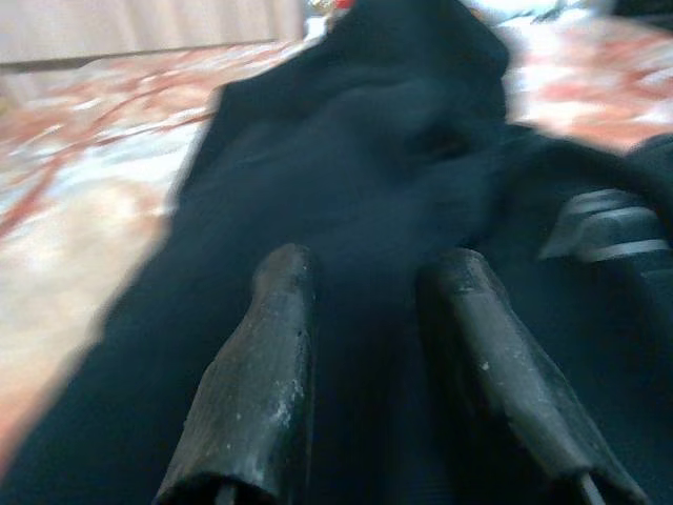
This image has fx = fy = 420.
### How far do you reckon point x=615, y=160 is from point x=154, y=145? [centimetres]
about 36.6 cm

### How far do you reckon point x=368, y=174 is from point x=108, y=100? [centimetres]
about 54.9 cm

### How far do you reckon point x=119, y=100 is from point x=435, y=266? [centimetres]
about 59.2 cm

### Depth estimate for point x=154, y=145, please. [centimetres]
about 38.5 cm

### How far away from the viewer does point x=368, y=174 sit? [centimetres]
about 13.8 cm

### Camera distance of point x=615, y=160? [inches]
about 5.5 in

